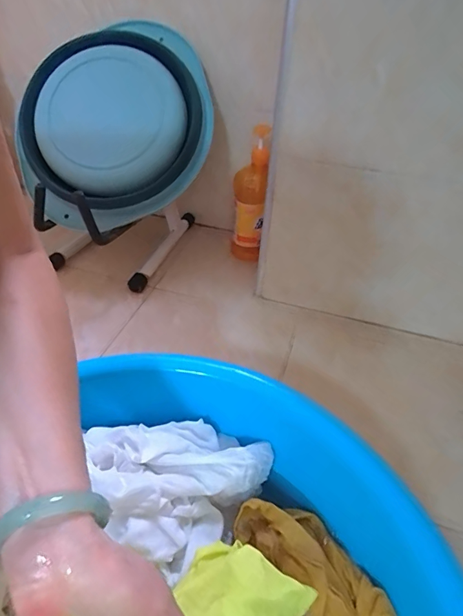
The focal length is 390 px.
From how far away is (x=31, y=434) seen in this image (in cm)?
25.0

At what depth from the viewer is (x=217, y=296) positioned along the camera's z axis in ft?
2.613

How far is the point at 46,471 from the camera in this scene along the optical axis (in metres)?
0.243

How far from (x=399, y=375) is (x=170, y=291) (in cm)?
45.0

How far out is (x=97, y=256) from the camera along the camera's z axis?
82.9cm

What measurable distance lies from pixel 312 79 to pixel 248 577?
563mm

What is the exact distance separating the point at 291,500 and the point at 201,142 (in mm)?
592

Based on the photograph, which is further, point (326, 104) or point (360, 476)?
point (326, 104)

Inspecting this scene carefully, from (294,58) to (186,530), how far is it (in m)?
0.573

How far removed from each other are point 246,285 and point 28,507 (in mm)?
635

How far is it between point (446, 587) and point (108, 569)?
238mm

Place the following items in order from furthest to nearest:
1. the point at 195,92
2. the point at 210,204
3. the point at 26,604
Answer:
the point at 210,204 → the point at 195,92 → the point at 26,604

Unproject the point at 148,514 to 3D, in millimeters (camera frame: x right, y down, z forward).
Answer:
(-73, 182, 350)

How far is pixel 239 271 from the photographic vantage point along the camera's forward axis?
86.5cm

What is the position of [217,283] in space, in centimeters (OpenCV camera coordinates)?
(-3.0, -5.2, 83.2)

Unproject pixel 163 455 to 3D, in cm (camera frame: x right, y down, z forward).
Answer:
(-6.6, 14.2, 38.1)

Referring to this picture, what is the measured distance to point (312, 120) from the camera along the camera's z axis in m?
0.557

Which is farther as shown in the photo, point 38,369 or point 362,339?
point 362,339

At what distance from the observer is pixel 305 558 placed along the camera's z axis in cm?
35.2

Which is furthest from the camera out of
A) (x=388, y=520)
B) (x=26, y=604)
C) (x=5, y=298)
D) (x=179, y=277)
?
(x=179, y=277)

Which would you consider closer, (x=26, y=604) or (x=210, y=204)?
(x=26, y=604)

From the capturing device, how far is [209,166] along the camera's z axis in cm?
88.7

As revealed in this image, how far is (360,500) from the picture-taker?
0.348m
